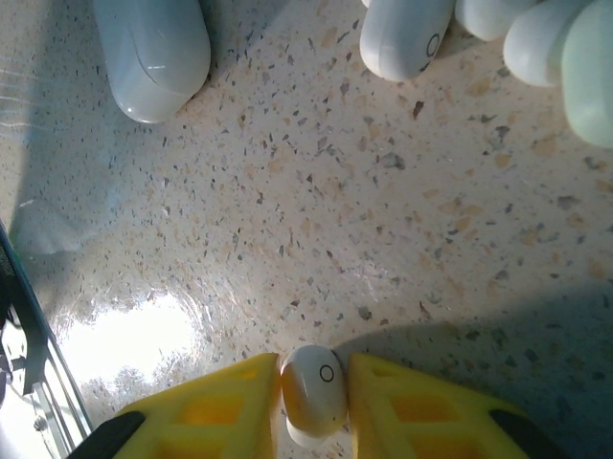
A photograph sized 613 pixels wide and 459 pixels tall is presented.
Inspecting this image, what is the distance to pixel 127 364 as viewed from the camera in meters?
0.186

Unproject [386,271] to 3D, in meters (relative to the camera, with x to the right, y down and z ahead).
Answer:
(0.018, 0.009, 0.087)

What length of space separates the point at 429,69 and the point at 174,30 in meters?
0.077

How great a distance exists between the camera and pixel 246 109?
0.373 feet

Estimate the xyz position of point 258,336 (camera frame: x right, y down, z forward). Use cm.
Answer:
(-1.6, 3.2, 11.8)

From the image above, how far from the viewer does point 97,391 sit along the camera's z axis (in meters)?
0.218

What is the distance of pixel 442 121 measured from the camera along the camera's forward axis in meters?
0.075

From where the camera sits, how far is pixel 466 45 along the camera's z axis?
0.071m

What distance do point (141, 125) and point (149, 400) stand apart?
0.124m

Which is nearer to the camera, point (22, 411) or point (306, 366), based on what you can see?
point (306, 366)

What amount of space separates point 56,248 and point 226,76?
20.0 cm

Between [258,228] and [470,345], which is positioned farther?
[258,228]

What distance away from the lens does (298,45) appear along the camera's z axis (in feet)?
0.322

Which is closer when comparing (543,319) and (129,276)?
(543,319)

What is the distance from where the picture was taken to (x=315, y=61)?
0.095 meters

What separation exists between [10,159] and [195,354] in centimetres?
28.6

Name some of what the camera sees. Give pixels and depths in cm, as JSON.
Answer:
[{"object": "desk", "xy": [286, 191], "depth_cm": 10.5}]

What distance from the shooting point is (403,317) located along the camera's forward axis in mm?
85
